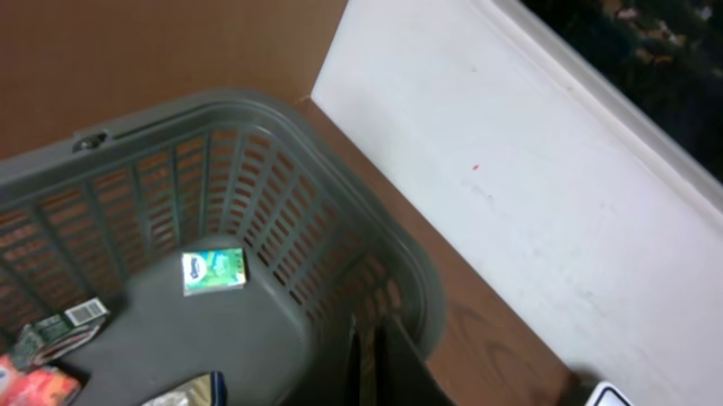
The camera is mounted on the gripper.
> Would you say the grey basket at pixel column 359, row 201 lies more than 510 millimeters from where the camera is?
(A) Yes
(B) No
B
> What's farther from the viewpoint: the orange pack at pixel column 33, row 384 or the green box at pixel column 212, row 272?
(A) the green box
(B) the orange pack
A
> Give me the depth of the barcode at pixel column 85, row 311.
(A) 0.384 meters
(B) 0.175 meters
A
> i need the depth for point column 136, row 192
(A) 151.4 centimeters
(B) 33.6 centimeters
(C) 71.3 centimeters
B
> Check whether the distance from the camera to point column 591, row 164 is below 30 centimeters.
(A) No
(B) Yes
A
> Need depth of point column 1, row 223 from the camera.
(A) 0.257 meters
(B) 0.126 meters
A
